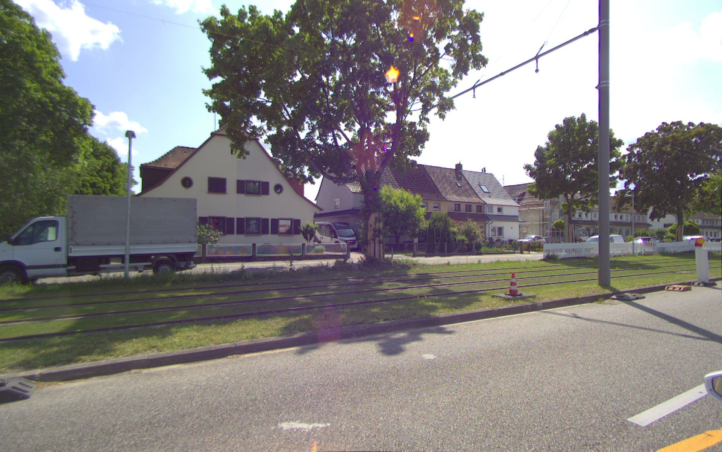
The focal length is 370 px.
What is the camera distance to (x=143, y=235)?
41.7ft

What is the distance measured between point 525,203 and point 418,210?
28.0 m

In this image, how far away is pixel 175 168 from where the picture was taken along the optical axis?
25680 millimetres

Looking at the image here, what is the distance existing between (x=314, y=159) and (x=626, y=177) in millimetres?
34531

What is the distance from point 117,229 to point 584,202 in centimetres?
2927

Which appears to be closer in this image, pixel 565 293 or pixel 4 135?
pixel 565 293

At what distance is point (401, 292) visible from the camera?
9626 millimetres

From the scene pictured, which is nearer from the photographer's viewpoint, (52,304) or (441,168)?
(52,304)

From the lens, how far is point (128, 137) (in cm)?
1171

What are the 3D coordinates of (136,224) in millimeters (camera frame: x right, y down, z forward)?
(-7766, -136, 12667)

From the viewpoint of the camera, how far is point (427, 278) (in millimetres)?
12887

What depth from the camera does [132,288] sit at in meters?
10.1

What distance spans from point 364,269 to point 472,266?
5.47 m

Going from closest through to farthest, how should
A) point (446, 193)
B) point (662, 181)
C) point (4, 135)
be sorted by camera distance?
point (4, 135), point (662, 181), point (446, 193)

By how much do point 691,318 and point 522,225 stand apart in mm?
52324

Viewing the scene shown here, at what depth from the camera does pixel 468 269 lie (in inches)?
632

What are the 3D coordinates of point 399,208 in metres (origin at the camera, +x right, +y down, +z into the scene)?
(3.31, -1.77, 33.89)

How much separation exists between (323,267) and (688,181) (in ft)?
133

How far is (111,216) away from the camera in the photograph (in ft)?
40.4

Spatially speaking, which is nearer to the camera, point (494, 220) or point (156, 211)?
point (156, 211)

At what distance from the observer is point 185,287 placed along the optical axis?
34.8 ft

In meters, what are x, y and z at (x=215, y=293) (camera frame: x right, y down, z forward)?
(-3.81, 1.61, 9.50)

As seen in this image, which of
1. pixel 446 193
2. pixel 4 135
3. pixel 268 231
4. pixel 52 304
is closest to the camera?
pixel 52 304
